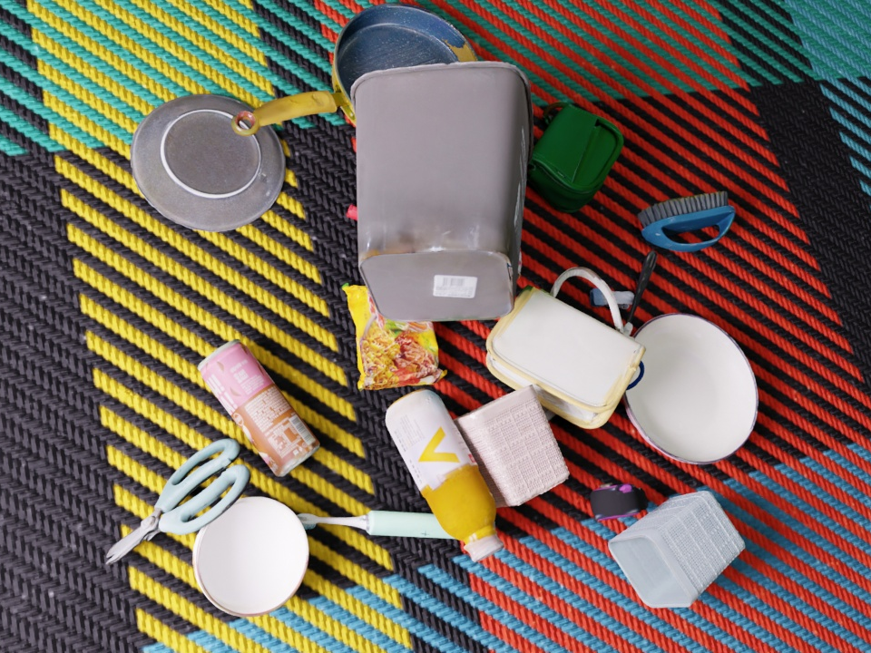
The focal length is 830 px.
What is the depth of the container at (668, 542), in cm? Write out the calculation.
Opposite edges: (631, 586), (728, 518)
Real size: about 13.6 cm
Size in the image = sqrt((728 - 631)^2 + (586 - 518)^2) = 118 px
Distance from the camera = focal length * real size / size in the image = 830 * 13.6 / 118 = 95.7 cm
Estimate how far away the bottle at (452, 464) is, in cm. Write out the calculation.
Opposite edges: (405, 395), (489, 555)
Real size: about 19.5 cm
Size in the image = sqrt((489 - 405)^2 + (555 - 395)^2) = 181 px
Distance from the camera = focal length * real size / size in the image = 830 * 19.5 / 181 = 89.4 cm
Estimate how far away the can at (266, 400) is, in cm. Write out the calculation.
Opposite edges: (215, 349), (301, 462)
Real size: about 15.1 cm
Size in the image = sqrt((301 - 215)^2 + (462 - 349)^2) = 142 px
Distance from the camera = focal length * real size / size in the image = 830 * 15.1 / 142 = 88.3 cm
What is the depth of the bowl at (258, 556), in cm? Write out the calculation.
Opposite edges: (250, 496), (250, 617)
Real size: about 12.0 cm
Size in the image = 617 - 496 = 121 px
Distance from the camera = focal length * real size / size in the image = 830 * 12.0 / 121 = 82.3 cm
